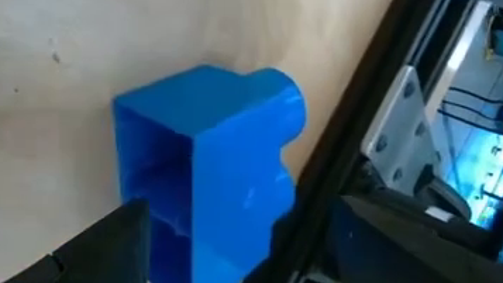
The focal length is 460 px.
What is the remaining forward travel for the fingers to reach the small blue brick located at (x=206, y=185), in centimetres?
1.0
